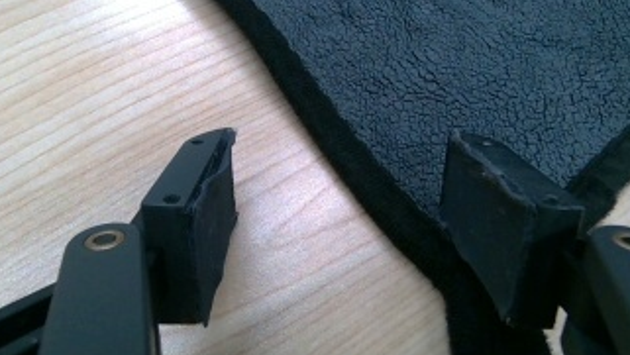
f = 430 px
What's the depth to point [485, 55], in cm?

Somewhere near 13.9 centimetres.

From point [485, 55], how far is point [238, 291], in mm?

Around 106 millimetres.

